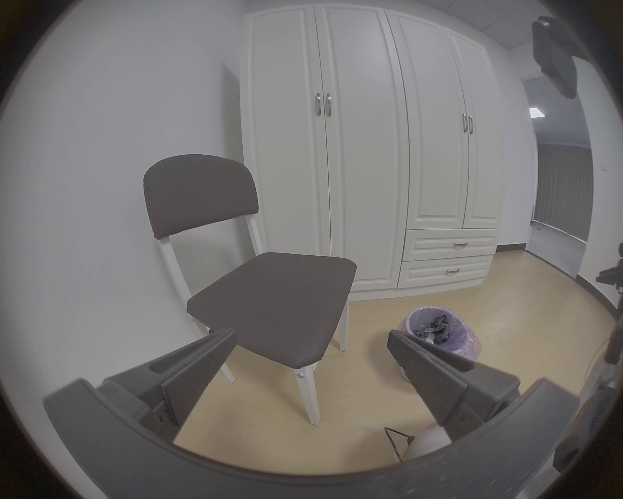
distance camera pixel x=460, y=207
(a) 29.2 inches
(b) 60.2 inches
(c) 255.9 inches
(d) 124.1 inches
a

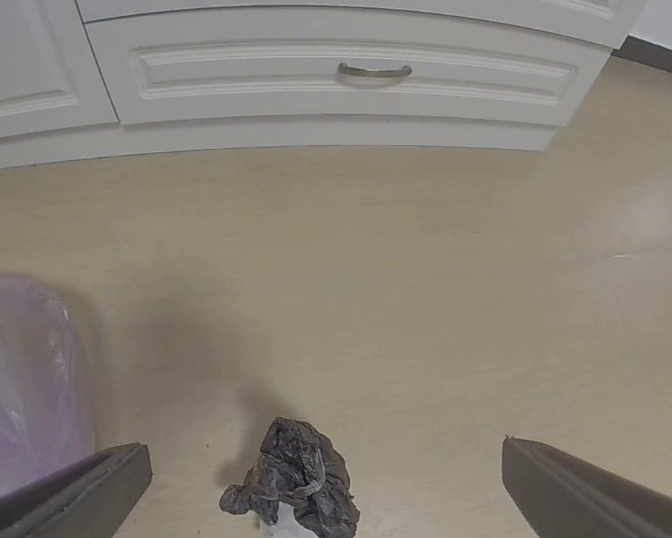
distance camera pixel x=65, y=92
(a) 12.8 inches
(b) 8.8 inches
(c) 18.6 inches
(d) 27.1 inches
c

